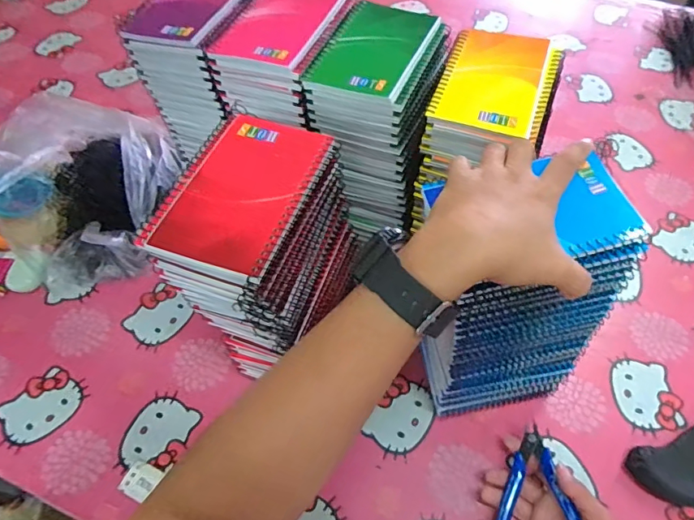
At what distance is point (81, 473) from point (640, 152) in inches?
34.26

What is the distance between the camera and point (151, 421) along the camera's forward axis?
1.829 feet

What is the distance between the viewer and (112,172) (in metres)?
0.74

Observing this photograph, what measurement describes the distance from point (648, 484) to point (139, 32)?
2.287 ft

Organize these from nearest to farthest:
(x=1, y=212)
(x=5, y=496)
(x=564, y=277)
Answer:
(x=564, y=277) → (x=1, y=212) → (x=5, y=496)

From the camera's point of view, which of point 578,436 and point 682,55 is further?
point 682,55

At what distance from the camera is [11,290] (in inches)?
26.39

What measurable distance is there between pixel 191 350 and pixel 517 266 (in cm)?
44.9

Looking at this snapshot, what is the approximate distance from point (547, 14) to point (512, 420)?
0.91 m

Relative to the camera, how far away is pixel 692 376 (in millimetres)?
525

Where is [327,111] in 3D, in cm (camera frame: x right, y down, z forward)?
(-1.6, -13.9, 45.3)

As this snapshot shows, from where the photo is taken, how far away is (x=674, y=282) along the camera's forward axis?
1.968 ft

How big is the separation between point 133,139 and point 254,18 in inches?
11.84

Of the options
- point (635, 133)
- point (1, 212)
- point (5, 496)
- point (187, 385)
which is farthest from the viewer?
point (5, 496)

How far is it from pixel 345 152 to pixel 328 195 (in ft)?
0.23

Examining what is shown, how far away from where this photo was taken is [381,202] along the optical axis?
0.51 m

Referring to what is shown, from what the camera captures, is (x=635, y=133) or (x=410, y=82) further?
(x=635, y=133)

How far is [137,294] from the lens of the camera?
65.6 cm

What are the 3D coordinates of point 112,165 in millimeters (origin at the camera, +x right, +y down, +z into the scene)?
(-340, -138, 747)

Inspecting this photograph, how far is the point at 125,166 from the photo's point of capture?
2.235ft

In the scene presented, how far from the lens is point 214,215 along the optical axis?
1.152ft

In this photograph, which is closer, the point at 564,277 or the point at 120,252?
the point at 564,277

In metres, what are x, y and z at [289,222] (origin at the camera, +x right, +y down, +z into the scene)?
(-0.039, -0.026, 0.346)
